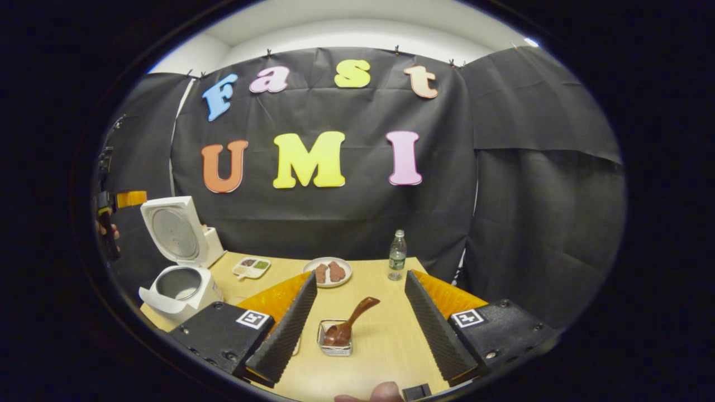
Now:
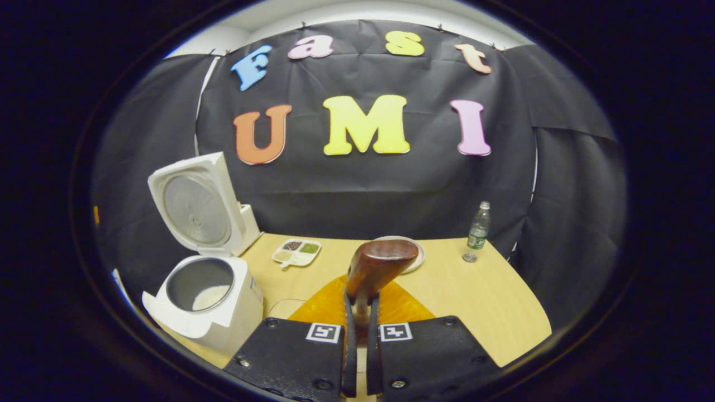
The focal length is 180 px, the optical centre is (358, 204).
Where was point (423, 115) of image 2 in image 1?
[359, 149]
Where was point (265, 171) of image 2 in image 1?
[226, 199]
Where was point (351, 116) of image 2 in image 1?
[295, 153]
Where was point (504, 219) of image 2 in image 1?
[443, 240]
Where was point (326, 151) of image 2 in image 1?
[275, 184]
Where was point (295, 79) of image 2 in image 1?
[253, 114]
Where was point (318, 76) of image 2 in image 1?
[271, 113]
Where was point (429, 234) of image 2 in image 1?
[364, 256]
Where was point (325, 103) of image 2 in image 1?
[275, 139]
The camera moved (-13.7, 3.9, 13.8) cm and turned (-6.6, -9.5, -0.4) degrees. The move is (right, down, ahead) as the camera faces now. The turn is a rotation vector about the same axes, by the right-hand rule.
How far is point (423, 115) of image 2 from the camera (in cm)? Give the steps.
In image 1: (359, 149)
Lens distortion: too large to triangulate
Depth by eye ≈ 64.4 cm
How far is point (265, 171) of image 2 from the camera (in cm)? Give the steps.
In image 1: (226, 199)
Lens distortion: too large to triangulate
Depth by eye ≈ 72.3 cm
